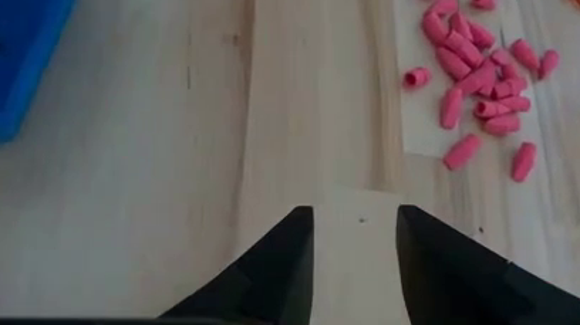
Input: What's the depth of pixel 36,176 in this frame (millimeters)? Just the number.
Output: 198
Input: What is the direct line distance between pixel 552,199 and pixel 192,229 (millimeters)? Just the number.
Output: 230
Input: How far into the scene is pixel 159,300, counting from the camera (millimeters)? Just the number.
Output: 200
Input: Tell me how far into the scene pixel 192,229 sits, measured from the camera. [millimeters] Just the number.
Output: 213
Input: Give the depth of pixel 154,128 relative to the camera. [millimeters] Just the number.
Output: 221
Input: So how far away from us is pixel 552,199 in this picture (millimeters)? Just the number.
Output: 293
